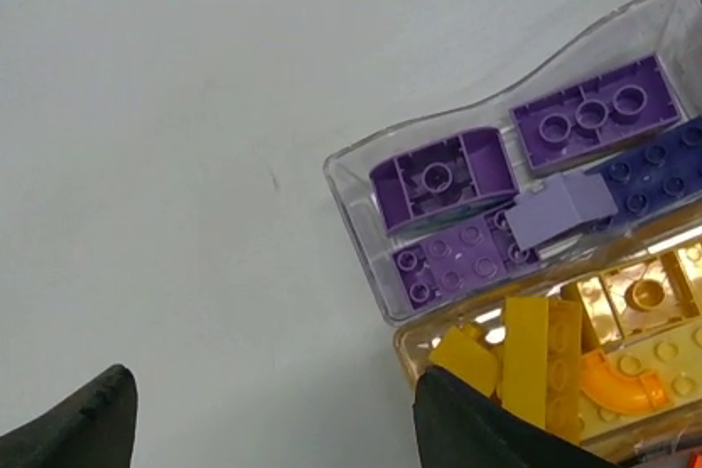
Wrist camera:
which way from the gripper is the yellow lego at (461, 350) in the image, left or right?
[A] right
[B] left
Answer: A
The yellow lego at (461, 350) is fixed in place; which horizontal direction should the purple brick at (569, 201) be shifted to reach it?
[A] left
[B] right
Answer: A
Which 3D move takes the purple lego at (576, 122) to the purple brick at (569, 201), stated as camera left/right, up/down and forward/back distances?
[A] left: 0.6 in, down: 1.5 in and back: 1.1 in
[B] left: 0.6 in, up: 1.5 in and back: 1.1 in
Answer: A
